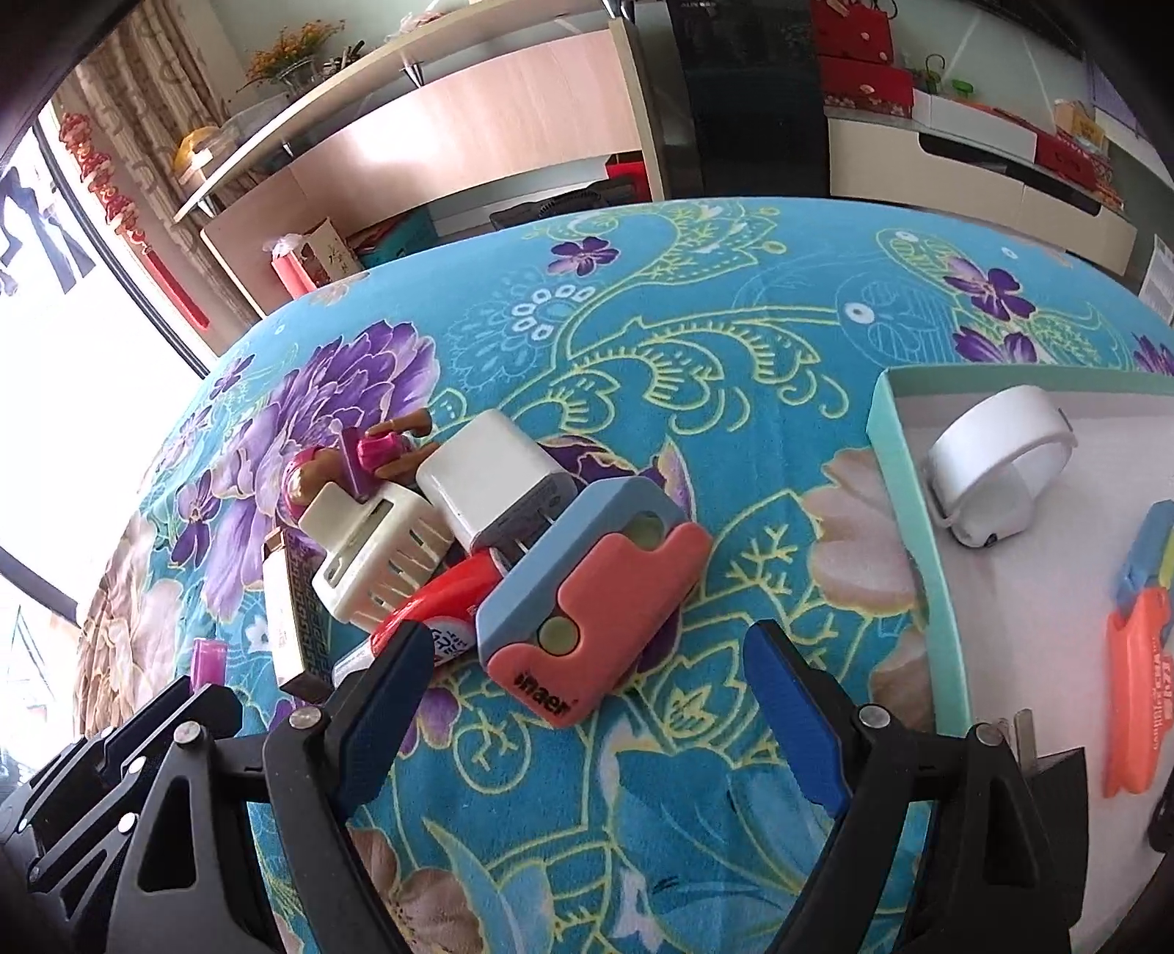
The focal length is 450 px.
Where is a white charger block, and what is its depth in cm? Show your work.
Pixel: (489, 478)
Edge pixels: (452, 529), (535, 442)
Apparent span = sqrt((535 - 452)**2 + (529 - 442)**2) = 120 px
True span ~ 4.0 cm
Distance from the camera = focal length * true span / apparent span = 450 * 4.0 / 120 = 15.0 cm
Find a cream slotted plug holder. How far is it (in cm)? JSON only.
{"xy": [375, 558], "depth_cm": 13.6}
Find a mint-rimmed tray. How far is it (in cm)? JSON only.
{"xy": [918, 558], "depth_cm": 10.2}
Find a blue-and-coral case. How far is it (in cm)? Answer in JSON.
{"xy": [588, 588], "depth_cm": 11.7}
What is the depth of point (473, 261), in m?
0.280
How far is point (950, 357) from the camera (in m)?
0.146
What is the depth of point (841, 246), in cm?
19.4
